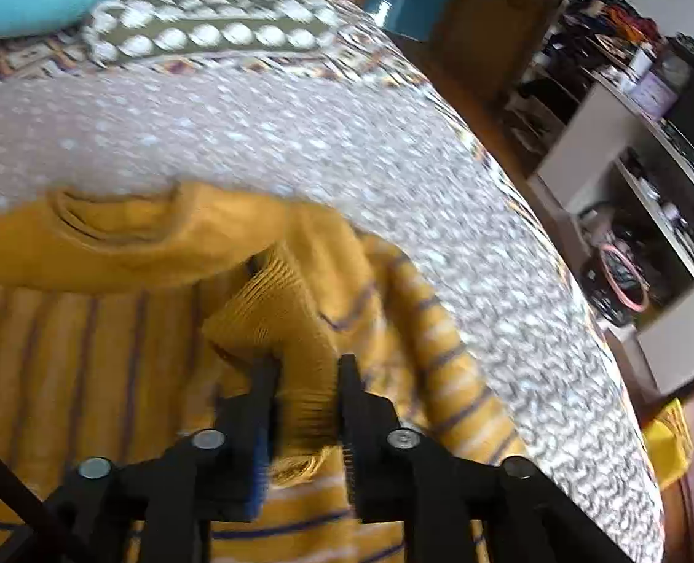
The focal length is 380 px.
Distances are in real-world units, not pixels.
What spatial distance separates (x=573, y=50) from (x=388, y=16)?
5.340ft

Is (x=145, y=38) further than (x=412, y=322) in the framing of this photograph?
Yes

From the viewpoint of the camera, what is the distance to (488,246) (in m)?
0.403

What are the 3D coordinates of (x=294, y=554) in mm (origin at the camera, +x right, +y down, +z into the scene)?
(-24, 146, 163)

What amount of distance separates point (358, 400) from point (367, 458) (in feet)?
0.063

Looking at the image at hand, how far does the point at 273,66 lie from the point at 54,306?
1.581 feet

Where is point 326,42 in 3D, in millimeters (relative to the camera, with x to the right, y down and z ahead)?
(-27, -408, 554)

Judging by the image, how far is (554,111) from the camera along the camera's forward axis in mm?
1726

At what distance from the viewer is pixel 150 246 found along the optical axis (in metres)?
0.261

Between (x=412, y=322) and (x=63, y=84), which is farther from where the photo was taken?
(x=63, y=84)

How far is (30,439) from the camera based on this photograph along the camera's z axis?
15.5cm

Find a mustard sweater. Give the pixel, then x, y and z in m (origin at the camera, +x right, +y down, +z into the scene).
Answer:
(67, 349), at (-0.180, 0.046, 0.194)

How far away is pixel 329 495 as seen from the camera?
0.605 ft

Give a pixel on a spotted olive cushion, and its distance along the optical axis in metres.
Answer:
[202, 32], 0.444 metres

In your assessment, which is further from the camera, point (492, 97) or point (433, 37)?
point (433, 37)

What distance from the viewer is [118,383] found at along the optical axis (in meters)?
0.192

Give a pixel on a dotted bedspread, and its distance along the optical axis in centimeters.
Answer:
(251,134), 39.2 centimeters

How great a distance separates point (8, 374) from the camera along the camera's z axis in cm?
16.8

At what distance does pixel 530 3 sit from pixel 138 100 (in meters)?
2.528

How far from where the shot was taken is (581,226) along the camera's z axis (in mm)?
1488
